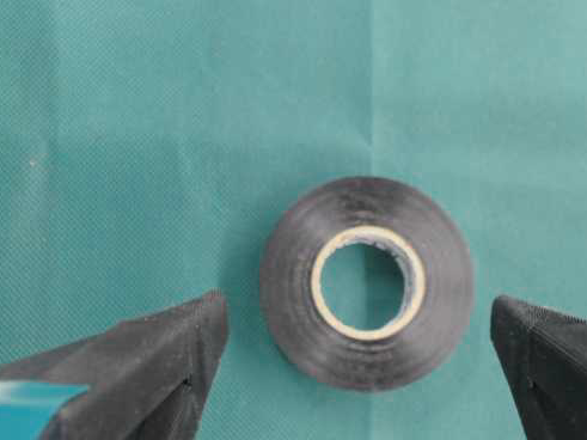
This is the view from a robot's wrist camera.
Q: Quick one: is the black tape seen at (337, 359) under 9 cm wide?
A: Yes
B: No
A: A: Yes
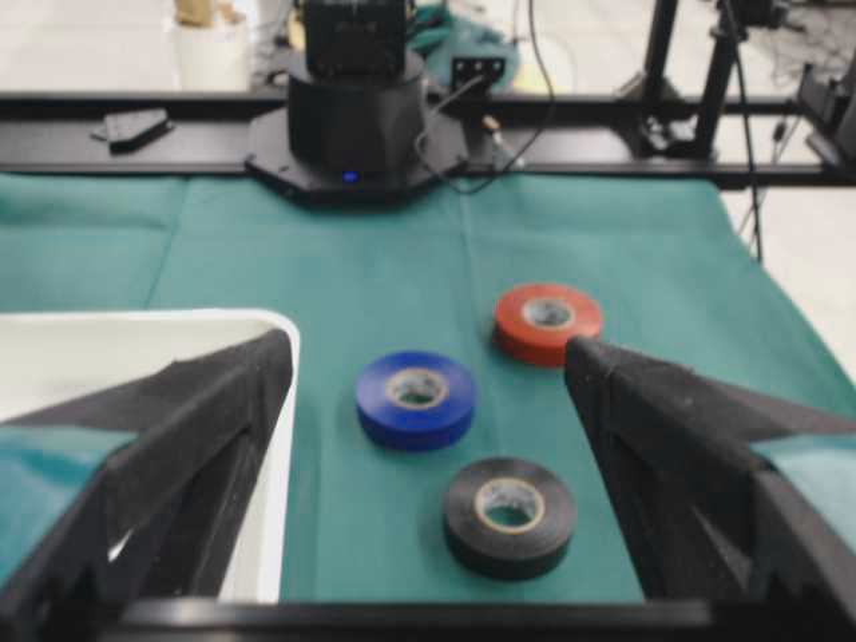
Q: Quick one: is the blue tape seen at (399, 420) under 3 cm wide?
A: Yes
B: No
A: B: No
